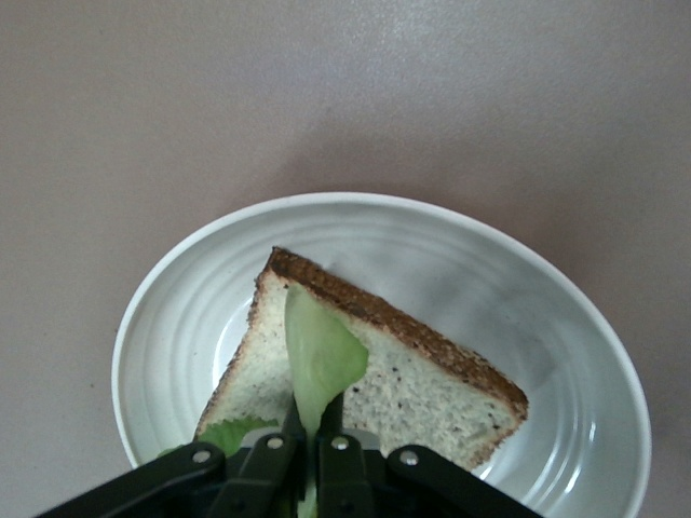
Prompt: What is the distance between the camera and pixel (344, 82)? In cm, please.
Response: 13.8 cm.

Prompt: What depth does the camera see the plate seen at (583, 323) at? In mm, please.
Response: 125 mm.

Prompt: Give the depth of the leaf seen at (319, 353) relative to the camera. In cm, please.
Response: 12.8 cm.

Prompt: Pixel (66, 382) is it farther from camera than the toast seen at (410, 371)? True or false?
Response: True.

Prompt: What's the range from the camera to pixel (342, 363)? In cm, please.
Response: 13.1 cm.

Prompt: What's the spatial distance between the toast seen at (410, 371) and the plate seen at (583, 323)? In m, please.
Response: 0.058 m.

